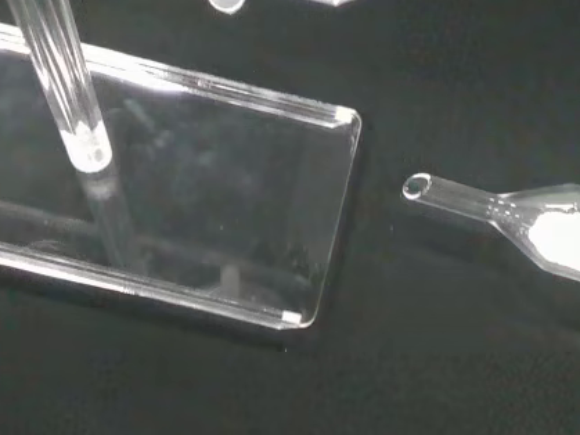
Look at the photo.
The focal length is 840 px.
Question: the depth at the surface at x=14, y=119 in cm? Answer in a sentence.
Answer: It's roughly 34 cm from the lens.

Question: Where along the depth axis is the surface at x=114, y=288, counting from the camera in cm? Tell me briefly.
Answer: About 31 cm from the camera.

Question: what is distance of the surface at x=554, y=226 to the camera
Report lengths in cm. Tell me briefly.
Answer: Estimated at 33 cm.

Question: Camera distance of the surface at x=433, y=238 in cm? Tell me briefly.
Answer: Maybe 33 cm.

